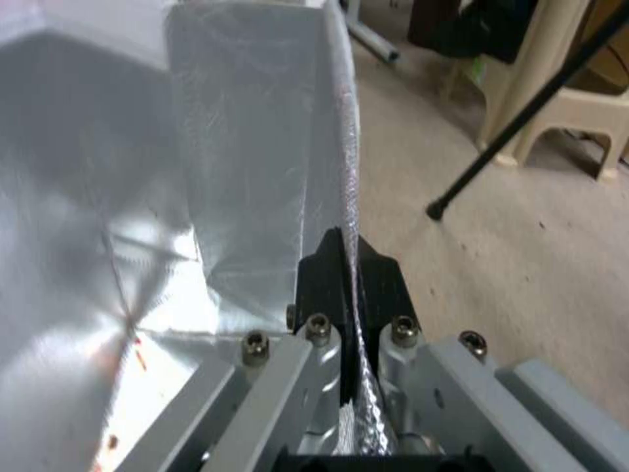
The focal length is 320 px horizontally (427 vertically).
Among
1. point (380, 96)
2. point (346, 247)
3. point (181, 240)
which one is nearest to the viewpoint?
point (346, 247)

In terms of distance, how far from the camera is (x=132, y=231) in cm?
27.0

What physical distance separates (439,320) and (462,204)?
0.863 ft

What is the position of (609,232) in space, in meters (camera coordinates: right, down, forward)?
(0.620, -0.007, 0.668)

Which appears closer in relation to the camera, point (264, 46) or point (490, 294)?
point (264, 46)

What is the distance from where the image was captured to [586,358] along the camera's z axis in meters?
0.437

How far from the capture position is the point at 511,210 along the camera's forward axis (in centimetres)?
64.6

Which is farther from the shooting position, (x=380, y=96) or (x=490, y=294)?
(x=380, y=96)

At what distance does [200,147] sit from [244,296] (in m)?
0.122

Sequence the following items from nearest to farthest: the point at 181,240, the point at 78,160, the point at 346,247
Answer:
the point at 346,247 → the point at 78,160 → the point at 181,240

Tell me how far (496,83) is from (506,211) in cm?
32.6

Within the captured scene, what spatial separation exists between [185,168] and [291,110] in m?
0.094

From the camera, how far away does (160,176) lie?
253mm

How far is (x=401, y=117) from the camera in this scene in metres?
0.845

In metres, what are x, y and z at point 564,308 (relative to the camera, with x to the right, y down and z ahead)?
(0.387, 0.084, 0.493)

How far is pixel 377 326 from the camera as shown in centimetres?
9.7

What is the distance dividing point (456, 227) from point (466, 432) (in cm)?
55.3

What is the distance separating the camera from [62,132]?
21.5 centimetres

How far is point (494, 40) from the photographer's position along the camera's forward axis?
2.756 feet

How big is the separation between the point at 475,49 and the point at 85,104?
95.1cm

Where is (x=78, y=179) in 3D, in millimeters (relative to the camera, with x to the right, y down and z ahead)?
(-176, -31, 234)

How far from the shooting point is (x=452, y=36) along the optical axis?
917 mm

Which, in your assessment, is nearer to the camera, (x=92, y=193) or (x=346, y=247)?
(x=346, y=247)
